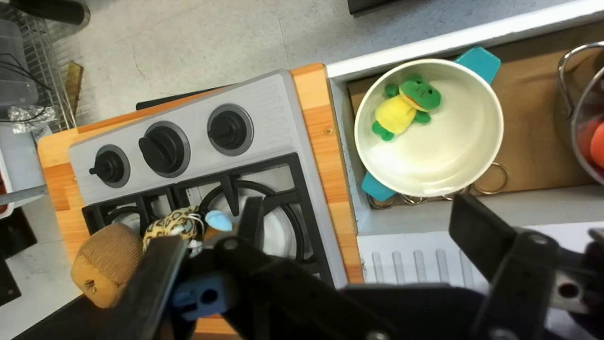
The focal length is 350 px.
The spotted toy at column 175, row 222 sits 30.0 centimetres from the camera.
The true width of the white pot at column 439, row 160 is 12.6 centimetres.
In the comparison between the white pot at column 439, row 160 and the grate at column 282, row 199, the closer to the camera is the grate.
